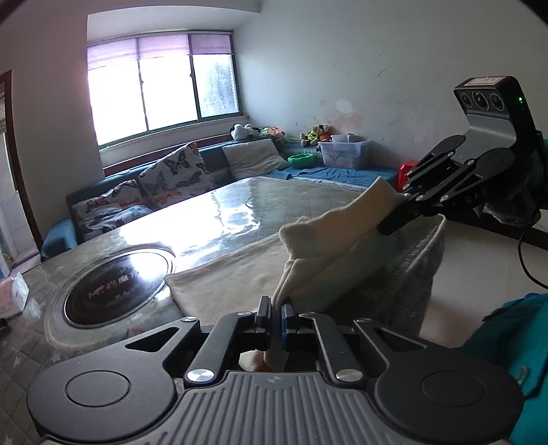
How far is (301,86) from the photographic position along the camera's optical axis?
236.0 centimetres

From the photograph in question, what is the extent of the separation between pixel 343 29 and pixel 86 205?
8.829 feet

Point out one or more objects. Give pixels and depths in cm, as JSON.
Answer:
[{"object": "dark round plate", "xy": [115, 284], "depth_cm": 38.7}, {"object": "table", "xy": [239, 205], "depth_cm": 64.8}, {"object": "cream cloth", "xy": [239, 269], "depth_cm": 36.7}]

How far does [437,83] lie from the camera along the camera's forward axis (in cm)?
139.5

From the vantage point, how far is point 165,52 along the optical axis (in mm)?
2239

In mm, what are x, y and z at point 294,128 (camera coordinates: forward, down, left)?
(2716, -1289, -220)

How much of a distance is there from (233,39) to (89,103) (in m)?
2.253

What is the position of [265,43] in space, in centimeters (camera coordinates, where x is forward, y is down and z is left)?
(238.0, -236.8, 11.4)

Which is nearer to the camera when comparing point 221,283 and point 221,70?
point 221,283

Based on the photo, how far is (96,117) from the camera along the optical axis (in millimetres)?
2053

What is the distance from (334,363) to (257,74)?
340.2 centimetres

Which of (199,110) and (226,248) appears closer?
(226,248)

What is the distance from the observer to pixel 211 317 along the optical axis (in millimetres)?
270

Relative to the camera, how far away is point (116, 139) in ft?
7.576

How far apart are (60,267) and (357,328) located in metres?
0.690

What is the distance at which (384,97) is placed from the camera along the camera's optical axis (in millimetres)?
1805

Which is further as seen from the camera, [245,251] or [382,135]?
[382,135]

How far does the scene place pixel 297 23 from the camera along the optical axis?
1966mm
